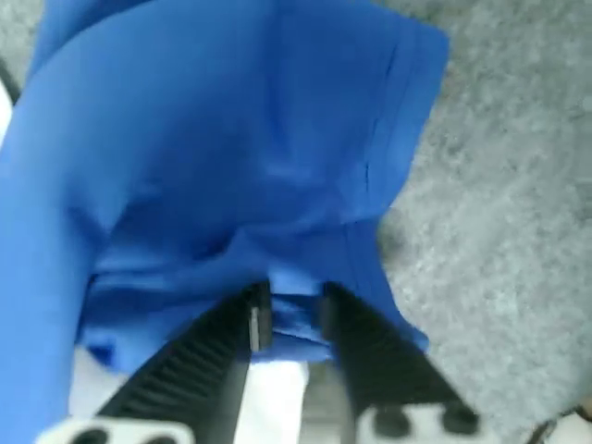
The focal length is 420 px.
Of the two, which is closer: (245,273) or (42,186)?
(42,186)

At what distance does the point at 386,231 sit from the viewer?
164 mm

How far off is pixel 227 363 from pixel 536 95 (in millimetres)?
136

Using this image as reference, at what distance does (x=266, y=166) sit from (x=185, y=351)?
58 mm

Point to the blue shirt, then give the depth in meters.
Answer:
(231,158), 0.122 meters

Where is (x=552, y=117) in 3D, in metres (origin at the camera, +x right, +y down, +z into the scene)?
(0.093, -0.038, 0.151)

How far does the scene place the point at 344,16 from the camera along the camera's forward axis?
0.12 m

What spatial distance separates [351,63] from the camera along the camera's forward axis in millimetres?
125

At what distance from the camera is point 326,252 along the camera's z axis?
0.445 ft

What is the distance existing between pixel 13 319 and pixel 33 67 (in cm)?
7.5

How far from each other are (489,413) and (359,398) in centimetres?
16.2

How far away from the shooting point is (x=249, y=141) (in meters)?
0.12

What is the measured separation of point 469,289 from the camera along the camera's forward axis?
0.18 m

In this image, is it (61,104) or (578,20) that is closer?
(61,104)

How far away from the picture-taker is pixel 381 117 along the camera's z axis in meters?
0.14

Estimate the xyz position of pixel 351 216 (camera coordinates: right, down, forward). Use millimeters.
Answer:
(20, -2, 144)

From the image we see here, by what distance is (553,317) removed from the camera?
7.40 inches

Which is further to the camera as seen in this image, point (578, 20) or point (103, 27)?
point (578, 20)
